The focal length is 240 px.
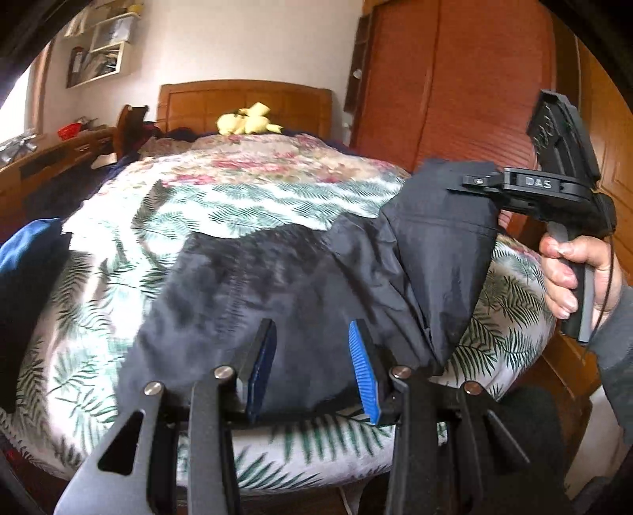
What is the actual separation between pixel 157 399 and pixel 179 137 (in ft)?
5.949

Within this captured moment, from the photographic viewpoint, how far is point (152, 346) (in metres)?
0.166

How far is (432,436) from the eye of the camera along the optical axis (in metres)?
0.047

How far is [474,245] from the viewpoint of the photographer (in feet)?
0.623

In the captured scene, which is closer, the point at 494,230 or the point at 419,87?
the point at 494,230

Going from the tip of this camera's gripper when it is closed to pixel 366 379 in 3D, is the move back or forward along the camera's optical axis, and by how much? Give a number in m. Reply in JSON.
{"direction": "back", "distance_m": 0.051}

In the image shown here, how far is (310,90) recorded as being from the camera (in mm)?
1684

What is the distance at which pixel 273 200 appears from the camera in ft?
2.075

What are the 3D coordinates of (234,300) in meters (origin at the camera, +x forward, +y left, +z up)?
(0.236, 0.081, -0.037)

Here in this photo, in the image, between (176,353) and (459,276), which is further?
(459,276)

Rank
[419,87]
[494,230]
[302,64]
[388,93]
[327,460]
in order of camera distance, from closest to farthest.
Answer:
[327,460] → [494,230] → [419,87] → [388,93] → [302,64]

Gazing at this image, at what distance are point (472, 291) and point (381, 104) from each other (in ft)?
5.346

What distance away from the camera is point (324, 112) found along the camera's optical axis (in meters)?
1.817

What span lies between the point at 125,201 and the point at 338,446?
2.463ft

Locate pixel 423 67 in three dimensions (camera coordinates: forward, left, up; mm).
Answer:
(917, -608, 1085)

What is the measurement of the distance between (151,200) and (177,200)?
7.5 cm

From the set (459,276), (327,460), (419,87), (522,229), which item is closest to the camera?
(327,460)

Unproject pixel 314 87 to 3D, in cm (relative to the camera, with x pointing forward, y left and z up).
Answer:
(170.9, 0.2, 152.7)

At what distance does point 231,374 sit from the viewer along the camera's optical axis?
2.91 inches

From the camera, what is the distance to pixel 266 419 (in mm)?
156

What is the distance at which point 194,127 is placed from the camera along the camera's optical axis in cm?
147.6

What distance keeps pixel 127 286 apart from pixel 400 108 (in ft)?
5.085

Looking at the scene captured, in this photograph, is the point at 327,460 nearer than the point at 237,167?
Yes

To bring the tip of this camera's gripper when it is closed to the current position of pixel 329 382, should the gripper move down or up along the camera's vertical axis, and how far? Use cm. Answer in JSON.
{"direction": "down", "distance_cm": 6.0}

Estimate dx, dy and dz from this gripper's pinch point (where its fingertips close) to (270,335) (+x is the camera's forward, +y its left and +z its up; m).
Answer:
(-0.025, 0.020, 0.002)

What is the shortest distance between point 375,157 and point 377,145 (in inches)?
3.41

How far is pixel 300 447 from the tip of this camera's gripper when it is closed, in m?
0.121
